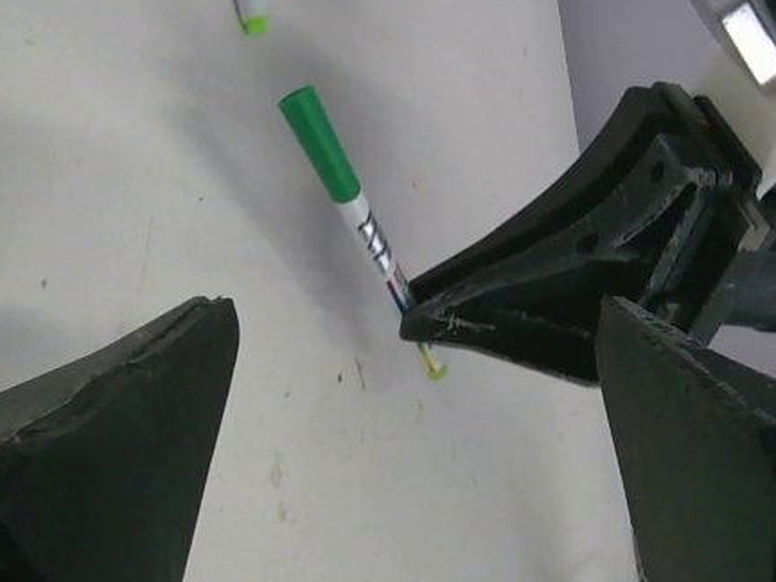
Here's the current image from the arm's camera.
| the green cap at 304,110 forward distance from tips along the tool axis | 8 centimetres |
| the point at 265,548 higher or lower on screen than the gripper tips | lower |
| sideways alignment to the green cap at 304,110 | left 3 centimetres |
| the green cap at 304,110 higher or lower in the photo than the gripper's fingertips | higher |
